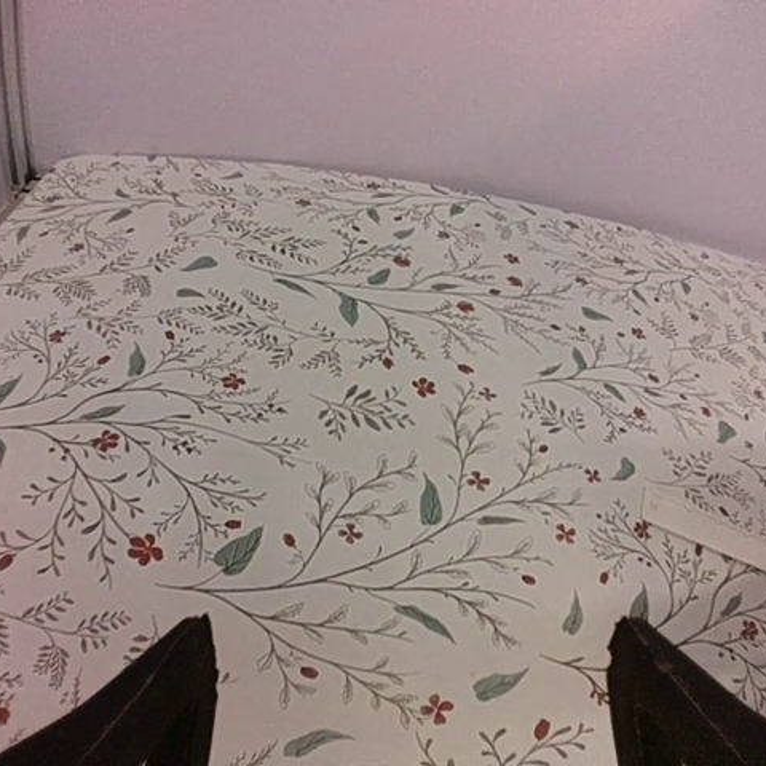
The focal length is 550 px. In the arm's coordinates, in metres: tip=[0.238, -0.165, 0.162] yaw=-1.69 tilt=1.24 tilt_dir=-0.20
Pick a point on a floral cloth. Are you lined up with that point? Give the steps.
Floral cloth: at (385, 318)
Where the gripper would land, going straight down: (330, 739)
Error right in the picture ≈ 0.015 m
Error up in the picture ≈ 0.294 m
Picture right, in the arm's axes = (cos(yaw), sin(yaw)) = (cos(-1.69), sin(-1.69)) = (-0.119, -0.993)
Picture up, in the arm's axes = (-sin(yaw), cos(yaw)) = (0.993, -0.119)
Move = error right * picture right + error up * picture up = 0.015 * (-0.119, -0.993) + 0.294 * (0.993, -0.119) = (0.290, -0.050) m
Target = tip + move = (0.238, -0.165) + (0.290, -0.050) = (0.528, -0.215) m
Distance to move = sqrt(0.290^2 + (-0.050)^2) = 0.294 m
Lined up (within 0.02 m)? 0.294 >= 0.02, so no
